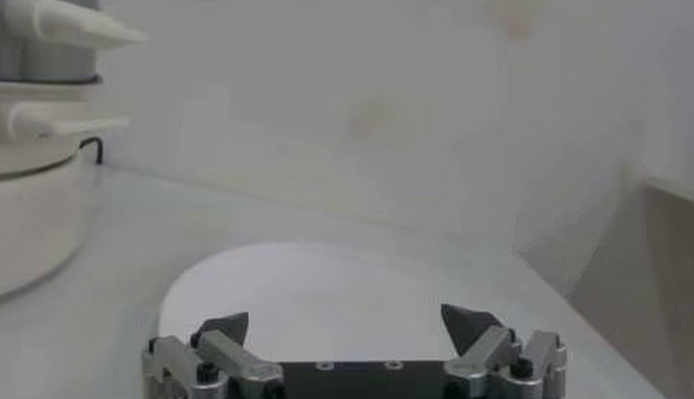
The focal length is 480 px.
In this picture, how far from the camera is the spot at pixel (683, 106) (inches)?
26.3 in
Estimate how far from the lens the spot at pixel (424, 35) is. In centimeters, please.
63.4 cm
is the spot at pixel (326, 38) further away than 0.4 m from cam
yes
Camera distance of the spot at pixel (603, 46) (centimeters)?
64.6 cm
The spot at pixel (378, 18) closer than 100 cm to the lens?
yes
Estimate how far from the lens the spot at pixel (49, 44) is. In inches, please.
11.2 in
